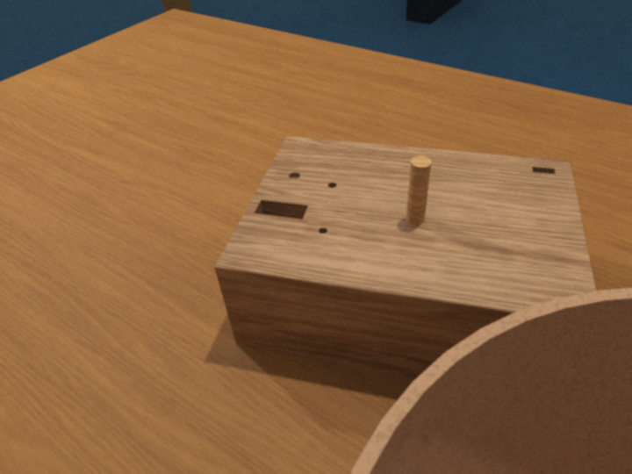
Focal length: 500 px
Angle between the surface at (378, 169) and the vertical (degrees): 90
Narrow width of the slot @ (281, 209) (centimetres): 1.2
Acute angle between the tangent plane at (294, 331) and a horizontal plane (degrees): 90
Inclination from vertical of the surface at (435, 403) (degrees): 6
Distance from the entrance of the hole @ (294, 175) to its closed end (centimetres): 0.3
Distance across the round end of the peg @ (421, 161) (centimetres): 1.0
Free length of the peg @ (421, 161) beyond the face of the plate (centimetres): 3.7
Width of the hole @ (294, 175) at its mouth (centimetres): 0.7
